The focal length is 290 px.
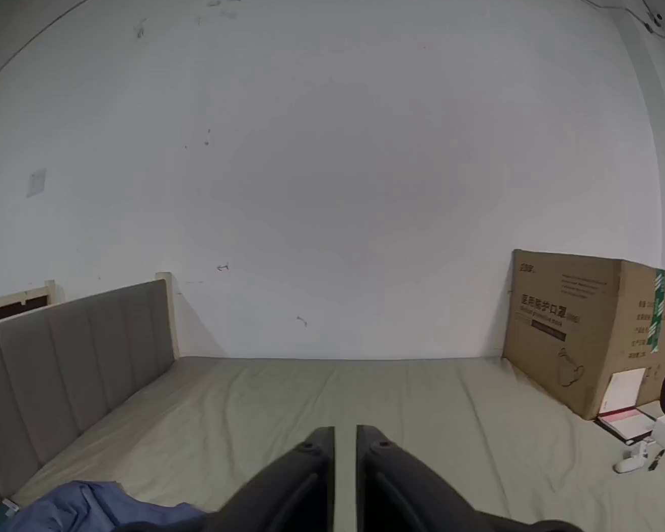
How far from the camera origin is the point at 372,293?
3.755 ft

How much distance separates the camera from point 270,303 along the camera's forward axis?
1.15 metres

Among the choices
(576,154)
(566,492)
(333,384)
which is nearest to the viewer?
(566,492)

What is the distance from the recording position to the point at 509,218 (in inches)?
43.58

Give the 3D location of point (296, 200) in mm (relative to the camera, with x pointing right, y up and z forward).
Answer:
(-143, 262, 1128)

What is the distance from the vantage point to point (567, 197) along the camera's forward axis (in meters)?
1.08

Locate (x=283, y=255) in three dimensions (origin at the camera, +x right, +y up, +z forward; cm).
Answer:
(-19.6, 4.6, 114.1)

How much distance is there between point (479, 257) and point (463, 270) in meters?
0.09

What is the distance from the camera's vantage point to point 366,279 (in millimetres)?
1142

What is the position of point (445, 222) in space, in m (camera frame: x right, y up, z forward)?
(0.458, 0.189, 1.119)

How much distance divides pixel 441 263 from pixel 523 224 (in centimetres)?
44.5

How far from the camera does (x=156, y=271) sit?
1.15m

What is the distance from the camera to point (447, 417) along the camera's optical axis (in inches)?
26.87

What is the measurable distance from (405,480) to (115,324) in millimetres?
1008

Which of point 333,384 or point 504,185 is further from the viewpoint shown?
point 504,185

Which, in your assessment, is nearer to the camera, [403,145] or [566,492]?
[566,492]

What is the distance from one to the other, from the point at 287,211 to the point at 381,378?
2.388 feet

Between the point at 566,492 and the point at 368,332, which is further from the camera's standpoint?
the point at 368,332

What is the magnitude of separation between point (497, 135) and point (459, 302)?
0.78 m

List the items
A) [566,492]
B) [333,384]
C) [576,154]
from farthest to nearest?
[576,154]
[333,384]
[566,492]

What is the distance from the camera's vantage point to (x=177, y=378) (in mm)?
925

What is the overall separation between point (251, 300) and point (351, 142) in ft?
2.49

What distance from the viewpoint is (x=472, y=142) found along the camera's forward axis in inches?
42.81
